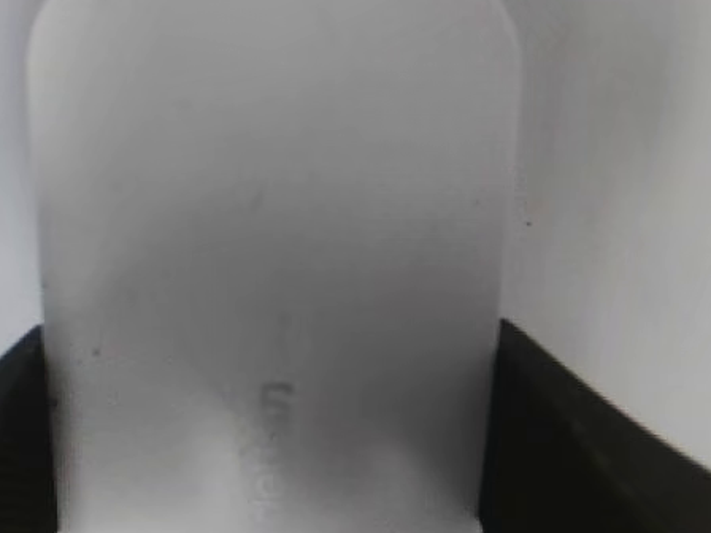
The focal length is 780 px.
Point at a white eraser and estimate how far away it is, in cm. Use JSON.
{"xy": [273, 256], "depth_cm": 10.1}
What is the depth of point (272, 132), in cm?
9.7
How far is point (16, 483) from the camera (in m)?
0.094
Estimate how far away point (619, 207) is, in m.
0.156
